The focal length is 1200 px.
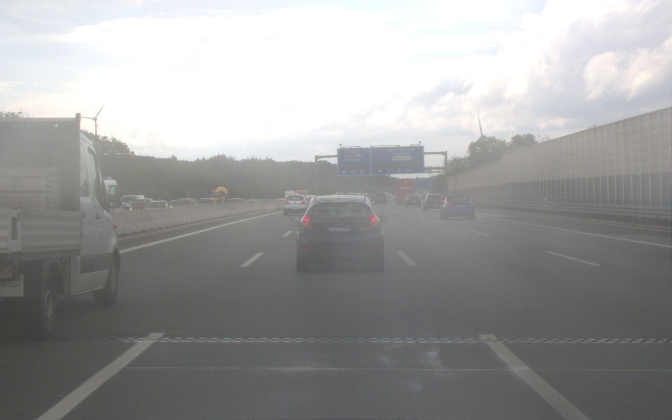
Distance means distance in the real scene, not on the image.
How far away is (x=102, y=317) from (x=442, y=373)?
5.94m

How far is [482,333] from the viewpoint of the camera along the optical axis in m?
12.7

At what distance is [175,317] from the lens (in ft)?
47.7

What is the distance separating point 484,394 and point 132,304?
8.08 meters

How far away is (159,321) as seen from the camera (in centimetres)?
1400

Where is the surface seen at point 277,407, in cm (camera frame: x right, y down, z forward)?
(-39, 141, 844)

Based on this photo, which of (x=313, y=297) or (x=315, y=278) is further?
(x=315, y=278)

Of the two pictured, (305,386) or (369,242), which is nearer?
(305,386)

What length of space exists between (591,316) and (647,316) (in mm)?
727

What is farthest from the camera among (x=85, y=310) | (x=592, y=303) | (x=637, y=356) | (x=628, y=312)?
(x=592, y=303)

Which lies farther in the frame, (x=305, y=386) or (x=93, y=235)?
(x=93, y=235)

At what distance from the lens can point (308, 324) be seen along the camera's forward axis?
1342cm

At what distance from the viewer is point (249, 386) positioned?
938cm

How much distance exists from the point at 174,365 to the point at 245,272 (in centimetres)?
1194

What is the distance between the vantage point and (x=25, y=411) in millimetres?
8378

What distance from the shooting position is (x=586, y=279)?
20.2 metres

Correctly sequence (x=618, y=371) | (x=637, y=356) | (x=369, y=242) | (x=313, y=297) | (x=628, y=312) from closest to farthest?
(x=618, y=371)
(x=637, y=356)
(x=628, y=312)
(x=313, y=297)
(x=369, y=242)

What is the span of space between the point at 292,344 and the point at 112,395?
334cm

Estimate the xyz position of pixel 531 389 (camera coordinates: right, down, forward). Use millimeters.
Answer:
(1528, 1412, 9280)

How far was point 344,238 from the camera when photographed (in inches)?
812

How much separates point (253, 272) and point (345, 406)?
45.9 ft

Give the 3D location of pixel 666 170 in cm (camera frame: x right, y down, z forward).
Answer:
(1666, -172, 6011)

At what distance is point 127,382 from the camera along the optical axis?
960 cm
